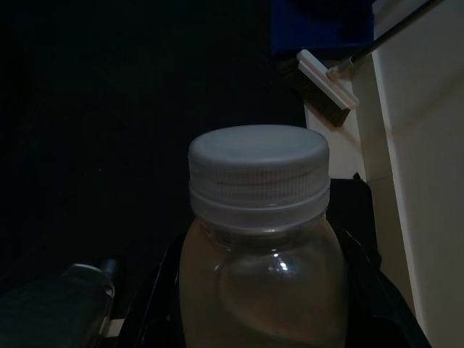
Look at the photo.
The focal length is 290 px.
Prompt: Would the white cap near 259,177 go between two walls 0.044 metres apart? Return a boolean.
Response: True

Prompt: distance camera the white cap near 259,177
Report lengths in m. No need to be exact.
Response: 0.06 metres.

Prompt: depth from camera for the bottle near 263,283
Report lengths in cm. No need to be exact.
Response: 6 centimetres.

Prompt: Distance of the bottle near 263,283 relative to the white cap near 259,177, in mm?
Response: 23 millimetres.

